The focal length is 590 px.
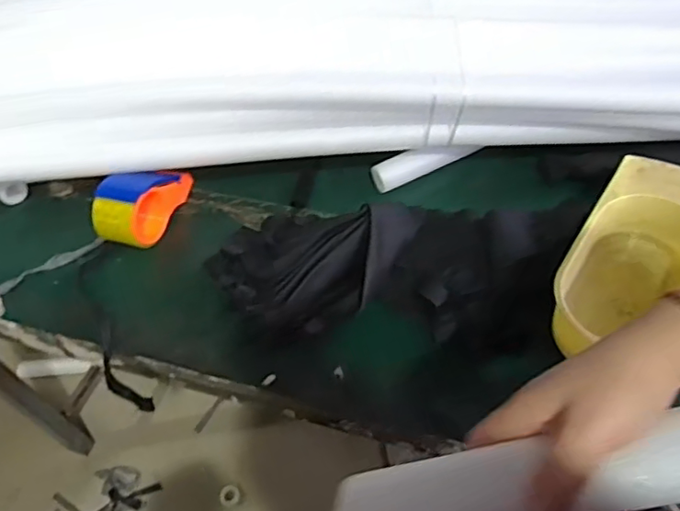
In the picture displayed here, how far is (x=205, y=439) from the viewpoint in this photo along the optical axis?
1444 millimetres

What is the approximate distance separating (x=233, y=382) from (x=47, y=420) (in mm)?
804

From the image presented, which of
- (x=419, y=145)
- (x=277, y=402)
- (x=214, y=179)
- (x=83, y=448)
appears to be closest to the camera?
(x=277, y=402)

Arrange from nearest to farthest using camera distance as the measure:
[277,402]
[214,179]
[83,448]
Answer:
[277,402] < [214,179] < [83,448]

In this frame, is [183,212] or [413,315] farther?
[183,212]

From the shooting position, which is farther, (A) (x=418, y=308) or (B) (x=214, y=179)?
(B) (x=214, y=179)

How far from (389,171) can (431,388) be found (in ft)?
1.13

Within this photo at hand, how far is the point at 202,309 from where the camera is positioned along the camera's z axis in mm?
816

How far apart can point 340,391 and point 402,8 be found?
516 millimetres

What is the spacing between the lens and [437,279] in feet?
2.46

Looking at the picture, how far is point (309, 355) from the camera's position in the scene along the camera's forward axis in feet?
2.38

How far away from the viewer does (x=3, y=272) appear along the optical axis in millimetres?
871

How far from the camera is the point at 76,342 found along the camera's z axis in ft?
2.65

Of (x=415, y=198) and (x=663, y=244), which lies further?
(x=415, y=198)

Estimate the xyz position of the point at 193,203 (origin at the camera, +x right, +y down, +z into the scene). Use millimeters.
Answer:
(-230, -82, 923)

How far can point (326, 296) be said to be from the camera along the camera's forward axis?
74.2cm

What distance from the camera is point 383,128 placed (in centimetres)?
83.3

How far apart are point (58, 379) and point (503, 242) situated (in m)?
1.34

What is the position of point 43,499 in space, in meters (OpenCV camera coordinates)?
(-0.742, 0.611, 1.470)

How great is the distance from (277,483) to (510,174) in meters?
0.94

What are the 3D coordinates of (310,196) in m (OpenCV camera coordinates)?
(-0.046, -0.092, 0.909)

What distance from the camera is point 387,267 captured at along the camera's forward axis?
0.76m

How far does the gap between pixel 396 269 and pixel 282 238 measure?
0.16 metres
